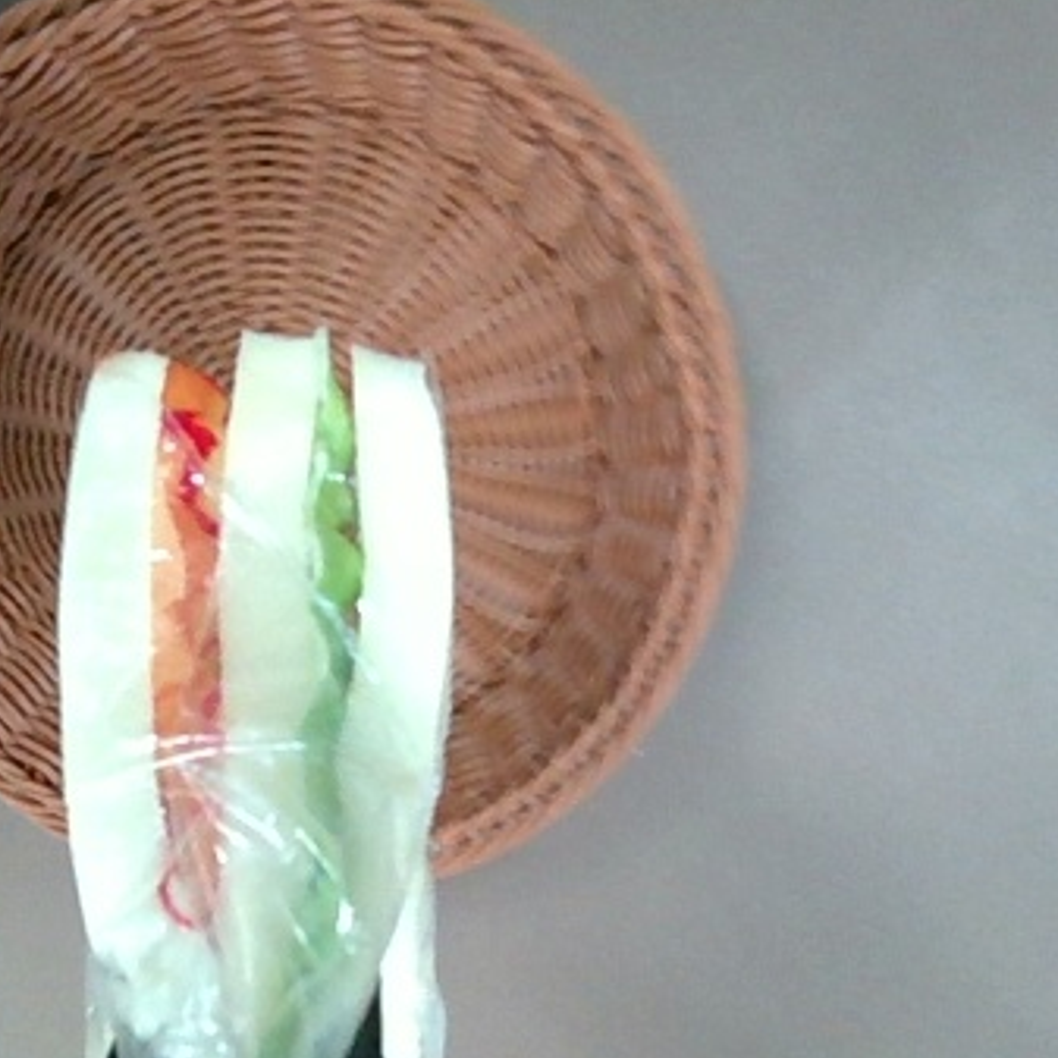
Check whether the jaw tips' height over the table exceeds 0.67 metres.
No
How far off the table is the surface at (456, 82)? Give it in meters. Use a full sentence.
Measured up from the table, the surface at (456, 82) is at 0.045 metres.
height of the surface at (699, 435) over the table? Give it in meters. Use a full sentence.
The surface at (699, 435) is 0.058 metres above the table.
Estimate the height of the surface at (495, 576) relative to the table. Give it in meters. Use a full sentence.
Measured up from the table, the surface at (495, 576) is at 0.015 metres.
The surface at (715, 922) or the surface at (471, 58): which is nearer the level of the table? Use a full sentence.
The one that's lower is the surface at (715, 922).
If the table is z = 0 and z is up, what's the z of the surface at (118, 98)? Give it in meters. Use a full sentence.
Relative to the table, the height of the surface at (118, 98) is 0.027 metres.
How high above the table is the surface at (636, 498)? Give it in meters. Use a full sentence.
The surface at (636, 498) is 0.032 metres above the table.
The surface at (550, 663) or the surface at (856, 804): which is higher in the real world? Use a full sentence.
The one that's higher is the surface at (550, 663).
